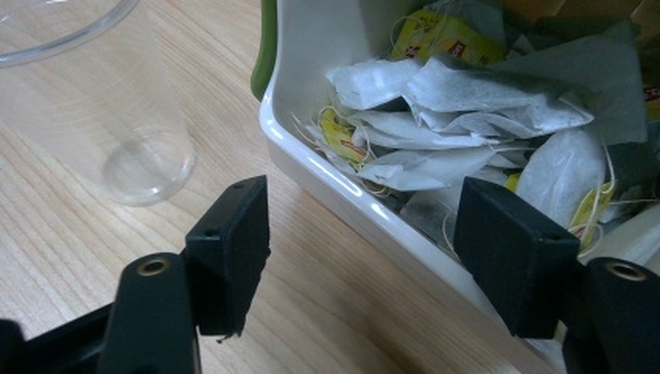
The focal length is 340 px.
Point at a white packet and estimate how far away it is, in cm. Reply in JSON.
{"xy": [562, 175], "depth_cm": 10.3}
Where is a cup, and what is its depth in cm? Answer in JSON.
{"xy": [87, 103], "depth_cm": 10.6}
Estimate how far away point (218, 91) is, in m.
0.214
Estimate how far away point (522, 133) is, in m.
0.105
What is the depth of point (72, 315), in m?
0.141
